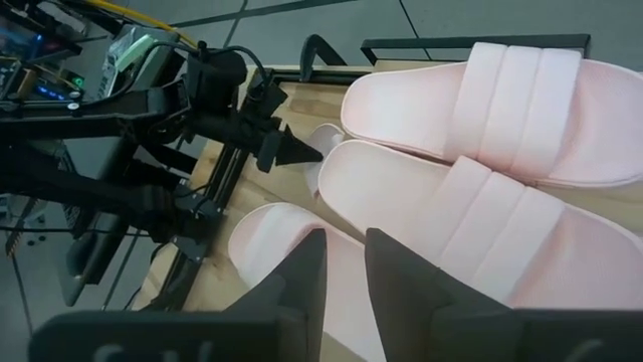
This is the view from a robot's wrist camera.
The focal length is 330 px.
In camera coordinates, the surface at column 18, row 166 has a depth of 0.424m.
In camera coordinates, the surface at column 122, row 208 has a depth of 0.552m.
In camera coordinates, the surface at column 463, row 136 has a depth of 0.240m.
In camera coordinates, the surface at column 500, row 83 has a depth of 0.232m.
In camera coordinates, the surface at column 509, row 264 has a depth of 0.198m.
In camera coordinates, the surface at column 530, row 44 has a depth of 0.245m.
